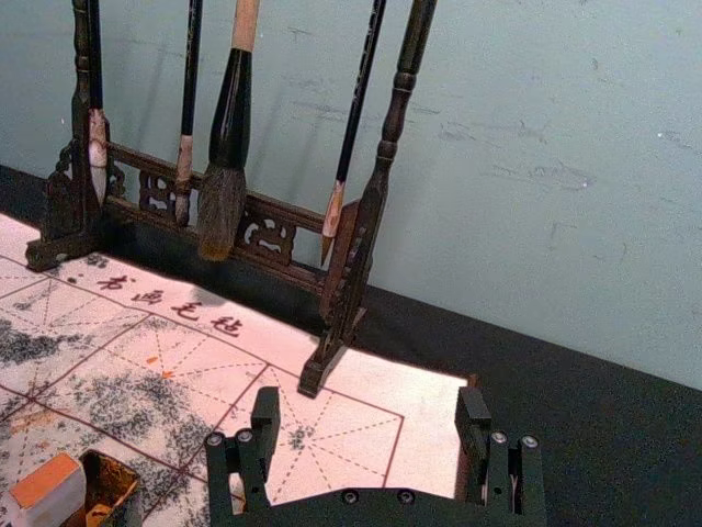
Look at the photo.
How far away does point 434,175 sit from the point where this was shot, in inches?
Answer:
Maybe 15.5 in.
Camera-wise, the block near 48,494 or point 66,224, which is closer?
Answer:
The nearer one is the block near 48,494.
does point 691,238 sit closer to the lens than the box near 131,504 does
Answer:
no
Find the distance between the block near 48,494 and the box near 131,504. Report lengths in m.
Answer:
The distance is about 0.051 m.
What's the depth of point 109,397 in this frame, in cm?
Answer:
Its depth is about 25.1 cm.
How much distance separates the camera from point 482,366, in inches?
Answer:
The camera is 13.9 in from point 482,366.
